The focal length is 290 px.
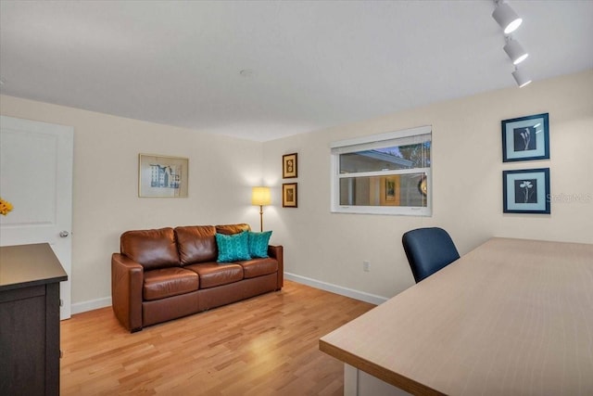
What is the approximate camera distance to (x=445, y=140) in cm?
287

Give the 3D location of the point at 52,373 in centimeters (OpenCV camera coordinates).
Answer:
(-103, 74, 123)

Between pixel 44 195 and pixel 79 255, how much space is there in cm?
71

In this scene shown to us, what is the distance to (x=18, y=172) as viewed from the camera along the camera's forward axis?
108 inches

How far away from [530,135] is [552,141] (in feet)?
0.50

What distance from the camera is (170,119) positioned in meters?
3.48

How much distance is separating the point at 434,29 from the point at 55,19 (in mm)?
2124

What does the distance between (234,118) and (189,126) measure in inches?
30.5

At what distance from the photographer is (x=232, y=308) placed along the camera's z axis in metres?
3.23

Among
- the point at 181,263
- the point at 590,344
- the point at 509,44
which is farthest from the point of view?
the point at 181,263

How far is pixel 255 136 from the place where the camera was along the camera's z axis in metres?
4.44

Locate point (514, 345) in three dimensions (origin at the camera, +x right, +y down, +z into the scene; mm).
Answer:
(497, 336, 663)

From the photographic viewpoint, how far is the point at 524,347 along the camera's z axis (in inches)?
25.7

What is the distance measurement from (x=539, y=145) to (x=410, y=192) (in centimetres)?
117

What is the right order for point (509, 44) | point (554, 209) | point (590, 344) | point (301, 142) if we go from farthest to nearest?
point (301, 142)
point (554, 209)
point (509, 44)
point (590, 344)

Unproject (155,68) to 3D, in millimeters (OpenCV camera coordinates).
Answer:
(-1053, -966, 2166)

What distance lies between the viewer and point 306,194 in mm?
4168

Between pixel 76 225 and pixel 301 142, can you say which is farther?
pixel 301 142

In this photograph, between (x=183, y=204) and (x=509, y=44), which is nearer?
(x=509, y=44)

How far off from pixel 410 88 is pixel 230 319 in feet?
9.11

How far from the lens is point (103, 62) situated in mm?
2084

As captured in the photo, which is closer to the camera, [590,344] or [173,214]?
[590,344]

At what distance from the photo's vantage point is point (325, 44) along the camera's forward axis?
6.06 ft
